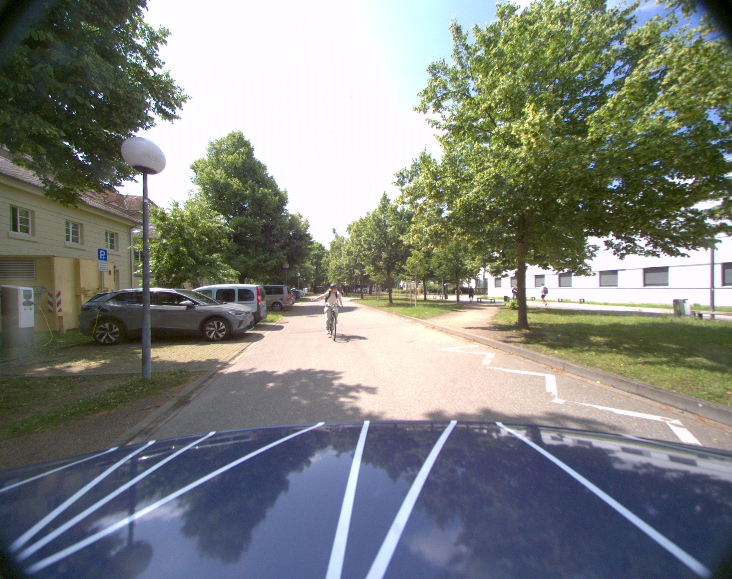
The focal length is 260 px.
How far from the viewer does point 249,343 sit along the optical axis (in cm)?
829

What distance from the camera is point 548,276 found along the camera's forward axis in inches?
1128

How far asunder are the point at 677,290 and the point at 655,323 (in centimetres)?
1430

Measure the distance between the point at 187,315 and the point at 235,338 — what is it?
4.86 feet

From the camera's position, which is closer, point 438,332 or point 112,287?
point 438,332

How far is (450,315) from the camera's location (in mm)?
13503

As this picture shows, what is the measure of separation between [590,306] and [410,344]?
20.3 m

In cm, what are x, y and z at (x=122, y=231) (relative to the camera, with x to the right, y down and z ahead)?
(-2143, -533, 2251)

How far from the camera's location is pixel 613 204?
5.63m

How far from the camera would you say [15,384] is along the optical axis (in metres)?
4.61

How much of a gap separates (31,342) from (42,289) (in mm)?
2526

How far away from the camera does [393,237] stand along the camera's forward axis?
1884cm

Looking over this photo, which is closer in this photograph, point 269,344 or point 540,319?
point 269,344

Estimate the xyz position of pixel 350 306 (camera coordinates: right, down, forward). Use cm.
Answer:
(-153, 130, 2325)

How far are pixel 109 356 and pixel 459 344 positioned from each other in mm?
9289

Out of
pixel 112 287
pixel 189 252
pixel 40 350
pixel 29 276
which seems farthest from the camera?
pixel 189 252

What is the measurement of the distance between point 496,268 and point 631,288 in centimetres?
1600

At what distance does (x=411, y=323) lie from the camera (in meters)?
11.5

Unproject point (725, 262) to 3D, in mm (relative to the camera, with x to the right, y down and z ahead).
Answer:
(22309, -1872, 16011)

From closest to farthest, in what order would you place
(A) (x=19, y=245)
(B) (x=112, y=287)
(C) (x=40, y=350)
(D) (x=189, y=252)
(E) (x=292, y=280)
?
(C) (x=40, y=350) < (B) (x=112, y=287) < (D) (x=189, y=252) < (A) (x=19, y=245) < (E) (x=292, y=280)

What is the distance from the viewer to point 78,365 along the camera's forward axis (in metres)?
5.91

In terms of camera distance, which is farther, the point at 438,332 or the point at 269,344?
the point at 438,332

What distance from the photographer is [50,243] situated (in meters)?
16.5
